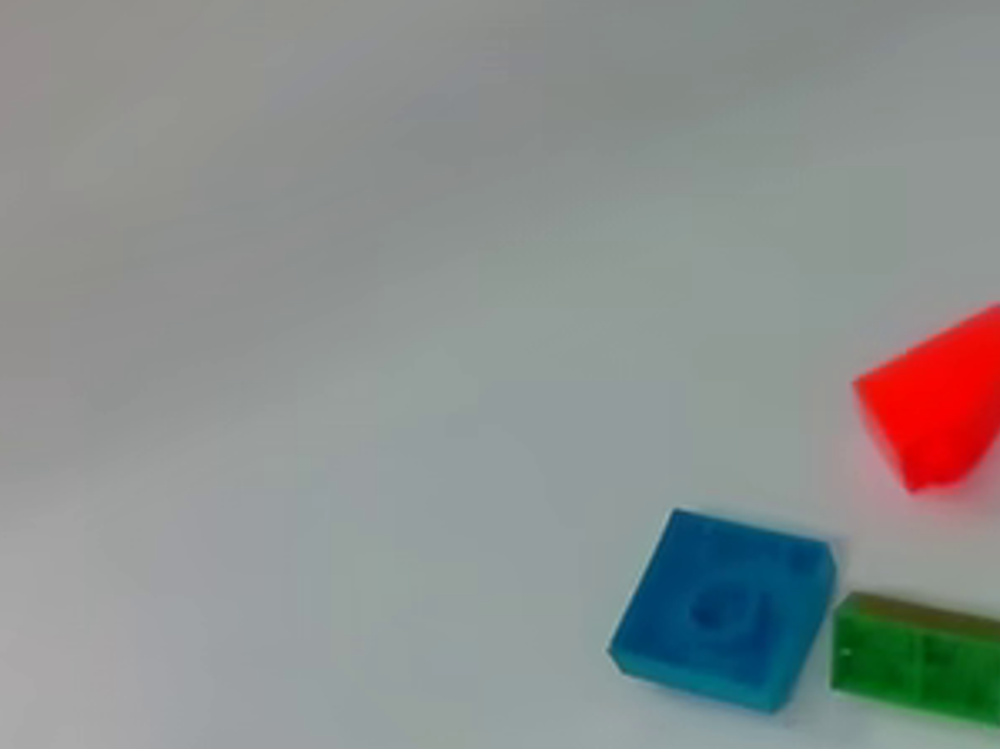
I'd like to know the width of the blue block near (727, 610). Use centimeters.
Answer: 3.4 centimetres
